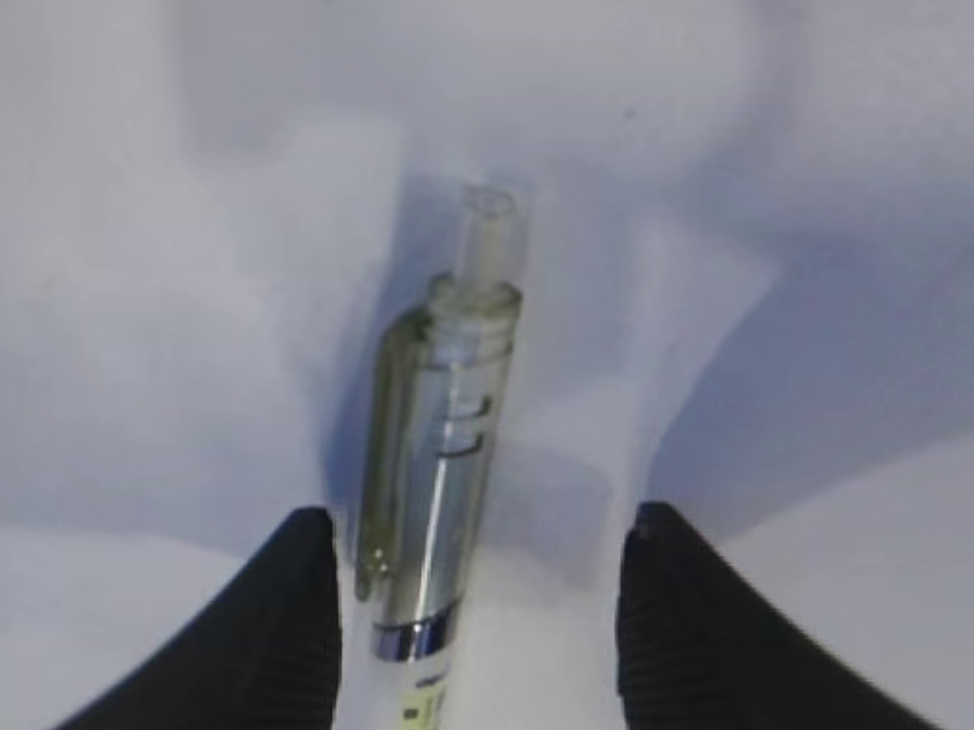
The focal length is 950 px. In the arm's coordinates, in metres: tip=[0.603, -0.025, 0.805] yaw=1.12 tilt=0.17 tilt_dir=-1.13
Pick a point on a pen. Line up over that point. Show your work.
Pen: pixel (443, 362)
Going straight down, the gripper lands at: (475, 531)
Offset right in the picture ≈ -0.004 m
Offset up in the picture ≈ 0.026 m
Picture right, in the arm's axes = (cos(yaw), sin(yaw)) = (cos(1.12), sin(1.12)) = (0.436, 0.900)
Picture up, in the arm's axes = (-sin(yaw), cos(yaw)) = (-0.900, 0.436)
Move = offset right · picture right + offset up · picture up = -0.004 · (0.436, 0.900) + 0.026 · (-0.900, 0.436) = (-0.025, 0.008) m
Goal = tip + move = (0.603, -0.025) + (-0.025, 0.008) = (0.578, -0.017) m
Length of the move = √((-0.025)² + 0.008²) = 0.026 m
Lined up to begin with (within 0.02 m)? 0.026 ≥ 0.02, so no
